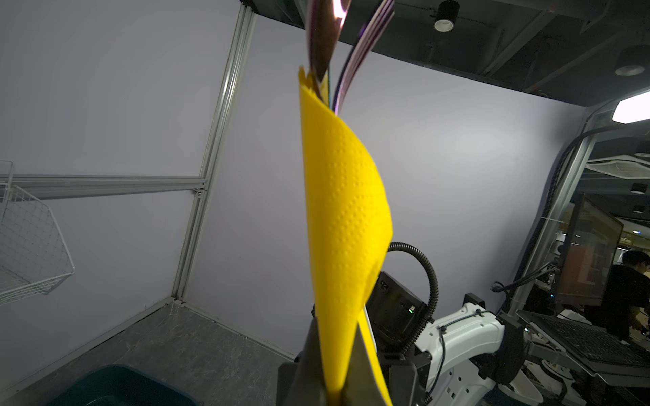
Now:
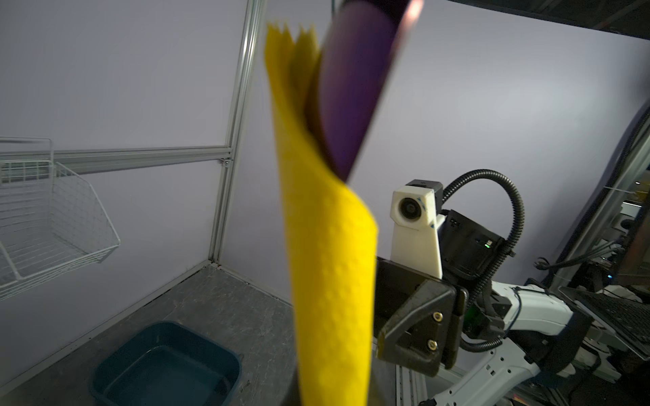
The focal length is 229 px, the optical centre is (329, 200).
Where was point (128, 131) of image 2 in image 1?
[98, 158]
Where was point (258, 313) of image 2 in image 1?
[224, 354]
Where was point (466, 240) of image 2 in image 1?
moved
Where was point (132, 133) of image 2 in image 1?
[102, 160]
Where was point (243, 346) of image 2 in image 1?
[204, 392]
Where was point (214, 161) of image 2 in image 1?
[187, 191]
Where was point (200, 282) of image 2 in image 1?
[160, 321]
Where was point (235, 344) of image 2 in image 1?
[195, 390]
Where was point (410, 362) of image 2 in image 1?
moved
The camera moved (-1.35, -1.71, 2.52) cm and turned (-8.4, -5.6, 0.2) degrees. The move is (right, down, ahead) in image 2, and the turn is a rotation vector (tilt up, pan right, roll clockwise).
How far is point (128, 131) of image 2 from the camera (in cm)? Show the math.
In image 1: (98, 158)
Lens distortion: small
Without the rotation = (98, 158) rotated by (8.4, 5.6, -0.2) degrees = (132, 128)
Shift in x = 132 - 128 = 4 px, too small to triangulate
Estimated depth ~ 48.4 cm
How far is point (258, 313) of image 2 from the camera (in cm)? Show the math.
In image 1: (224, 354)
Lens distortion: small, but non-square pixels can throw off triangulation
Estimated depth ~ 70.9 cm
